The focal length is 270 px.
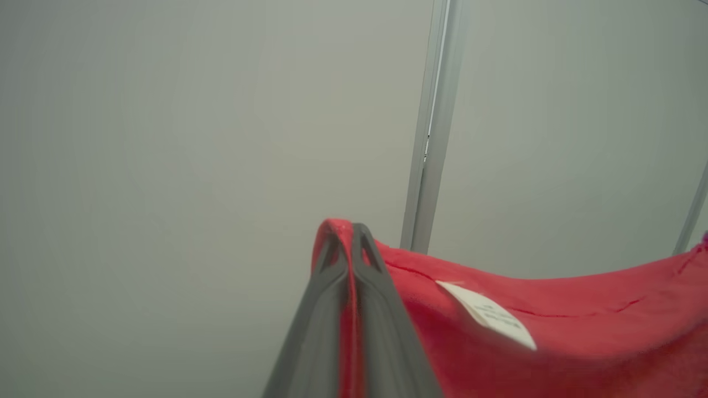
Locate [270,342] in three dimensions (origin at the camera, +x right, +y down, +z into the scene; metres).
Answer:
(-0.178, 0.279, 0.572)

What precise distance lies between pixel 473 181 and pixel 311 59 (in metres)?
0.44

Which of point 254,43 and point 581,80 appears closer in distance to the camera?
point 254,43

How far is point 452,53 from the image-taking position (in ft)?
1.69

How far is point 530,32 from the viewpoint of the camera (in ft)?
1.74

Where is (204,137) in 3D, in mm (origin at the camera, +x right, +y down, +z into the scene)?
(-233, -116, 419)

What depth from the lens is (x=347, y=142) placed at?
51.2 cm

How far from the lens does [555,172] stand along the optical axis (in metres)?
0.64

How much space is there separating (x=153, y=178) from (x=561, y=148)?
2.621ft

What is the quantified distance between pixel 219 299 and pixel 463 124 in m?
0.61

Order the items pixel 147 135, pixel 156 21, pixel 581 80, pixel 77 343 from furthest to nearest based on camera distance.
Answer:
pixel 581 80 > pixel 77 343 > pixel 147 135 > pixel 156 21

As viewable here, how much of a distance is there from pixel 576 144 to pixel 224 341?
85.8 cm

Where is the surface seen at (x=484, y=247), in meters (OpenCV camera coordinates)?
(0.341, 0.094, 0.708)

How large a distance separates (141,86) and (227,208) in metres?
0.21

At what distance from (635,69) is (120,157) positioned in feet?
3.21

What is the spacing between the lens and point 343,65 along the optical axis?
457mm

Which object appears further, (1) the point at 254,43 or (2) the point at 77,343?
(2) the point at 77,343

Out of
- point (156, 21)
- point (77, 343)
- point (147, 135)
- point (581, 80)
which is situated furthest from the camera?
point (581, 80)

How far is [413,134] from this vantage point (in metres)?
0.56

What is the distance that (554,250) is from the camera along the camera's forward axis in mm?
766

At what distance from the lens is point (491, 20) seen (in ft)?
1.67

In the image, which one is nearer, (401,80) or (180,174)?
(180,174)

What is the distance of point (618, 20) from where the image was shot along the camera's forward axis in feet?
1.66
